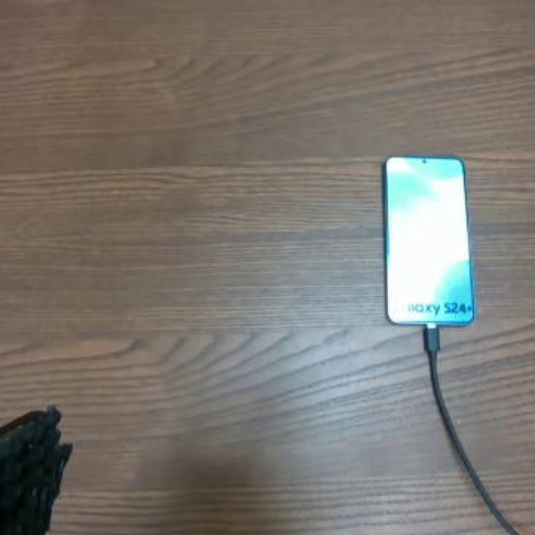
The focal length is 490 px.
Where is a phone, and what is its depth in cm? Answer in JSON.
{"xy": [431, 297], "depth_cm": 41.8}
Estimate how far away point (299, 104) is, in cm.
47.6
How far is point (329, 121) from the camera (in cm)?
47.1
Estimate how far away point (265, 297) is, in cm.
42.4
